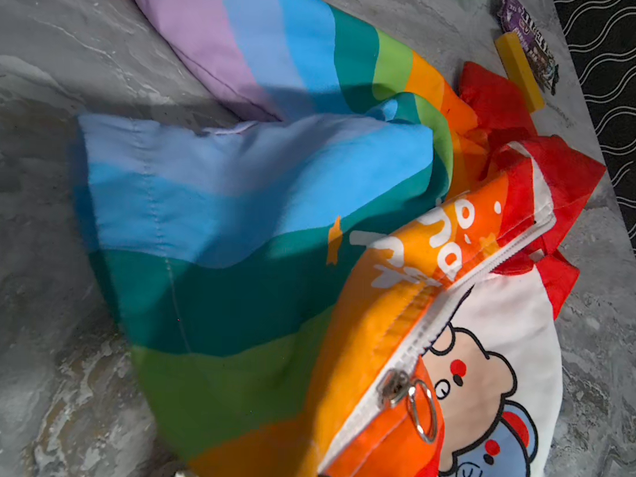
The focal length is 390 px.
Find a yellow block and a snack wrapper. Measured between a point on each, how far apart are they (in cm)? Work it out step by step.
Yellow block: pixel (519, 69), depth ≈ 45.2 cm
Snack wrapper: pixel (531, 36), depth ≈ 48.2 cm
Difference in the image plane ≈ 6.1 cm
Depth difference = 48.2 - 45.2 = 3.0 cm
Total distance = sqrt(difference in the image plane^2 + depth difference^2) = sqrt(6.1^2 + 3.0^2) = 6.8 cm
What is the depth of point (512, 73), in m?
0.46
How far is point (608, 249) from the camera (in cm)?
52.9
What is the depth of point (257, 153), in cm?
20.0
